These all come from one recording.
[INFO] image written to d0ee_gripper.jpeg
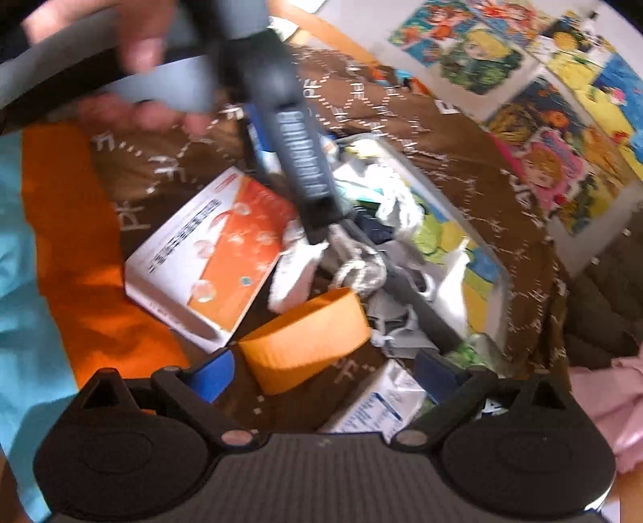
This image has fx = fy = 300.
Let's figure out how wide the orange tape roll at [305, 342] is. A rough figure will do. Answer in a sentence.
My estimate is 46 millimeters.
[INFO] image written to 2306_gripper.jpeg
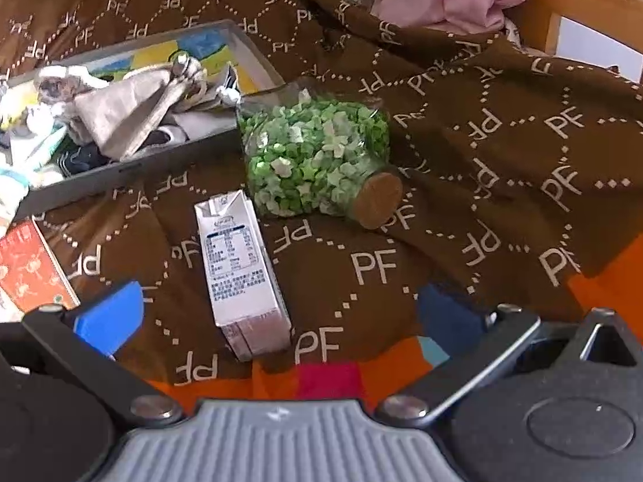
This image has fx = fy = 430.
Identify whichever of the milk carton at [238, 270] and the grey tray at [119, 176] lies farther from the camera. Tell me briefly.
The grey tray, by depth.
